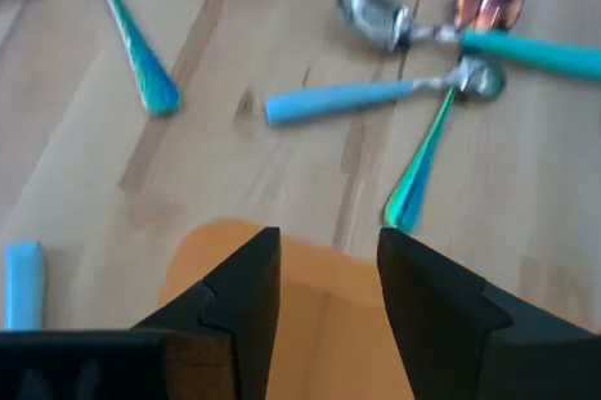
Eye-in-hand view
Which horizontal direction in the frame should the gripper slide to line up with the blue handle near x=294, y=106?

Left

Determine if the blue handle near x=294, y=106 sits right or left of the long thin handle near x=156, y=85 in the picture.

Right

With the teal-blue handle near x=586, y=63 as reference, answer right or left: where is the long thin handle near x=156, y=85 in the image?

Left

